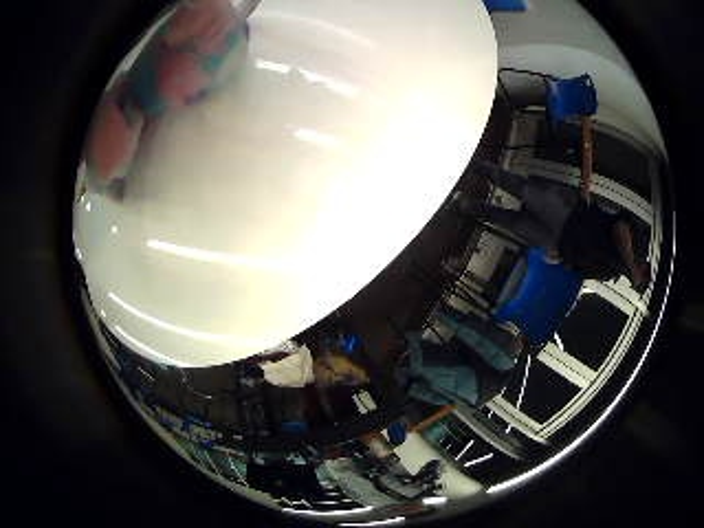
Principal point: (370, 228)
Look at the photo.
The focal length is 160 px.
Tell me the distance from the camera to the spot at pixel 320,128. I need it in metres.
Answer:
0.09 m
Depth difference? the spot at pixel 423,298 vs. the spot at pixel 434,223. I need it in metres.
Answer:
0.32 m
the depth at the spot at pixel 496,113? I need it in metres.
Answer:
1.40 m
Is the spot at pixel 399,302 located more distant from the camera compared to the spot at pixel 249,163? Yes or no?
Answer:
yes
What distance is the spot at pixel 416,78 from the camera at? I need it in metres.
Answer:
0.10 m
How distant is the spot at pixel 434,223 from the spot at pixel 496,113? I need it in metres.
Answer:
1.64 m
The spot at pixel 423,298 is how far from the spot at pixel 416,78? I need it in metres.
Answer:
1.91 m
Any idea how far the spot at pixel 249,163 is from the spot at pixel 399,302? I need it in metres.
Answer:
1.64 m
